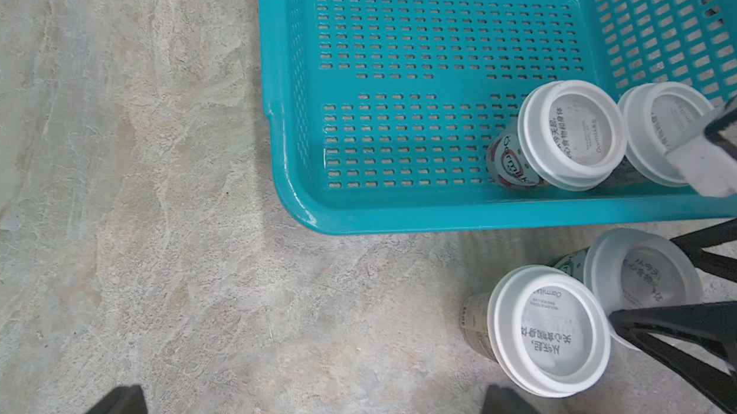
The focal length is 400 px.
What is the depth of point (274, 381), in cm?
27.4
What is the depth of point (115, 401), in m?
0.085
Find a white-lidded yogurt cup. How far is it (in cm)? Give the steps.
Pixel: (659, 108)
Opposite edges: (642, 174), (674, 82)
Apparent size = √((674 - 642)² + (174 - 82)²) = 97 px
Real size ≈ 6.6 cm
Distance from the camera = focal length × real size / apparent size = 400 × 6.6 / 97 = 27.2 cm
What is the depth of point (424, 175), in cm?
32.2
